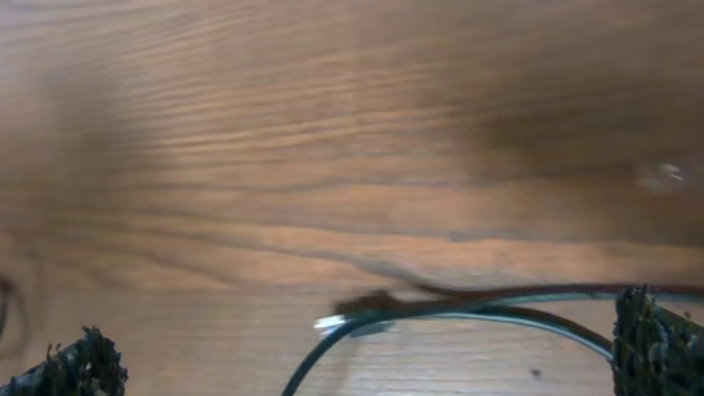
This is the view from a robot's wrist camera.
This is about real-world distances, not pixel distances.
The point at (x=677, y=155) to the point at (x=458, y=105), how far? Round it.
~10 cm
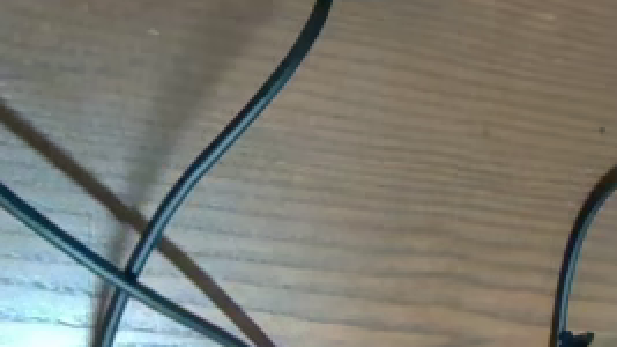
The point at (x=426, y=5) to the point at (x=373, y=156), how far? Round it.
~6 cm
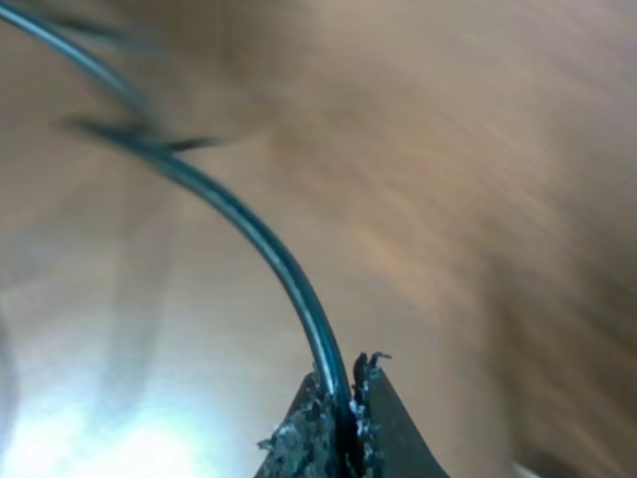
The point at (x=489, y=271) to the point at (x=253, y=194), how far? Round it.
~13 cm
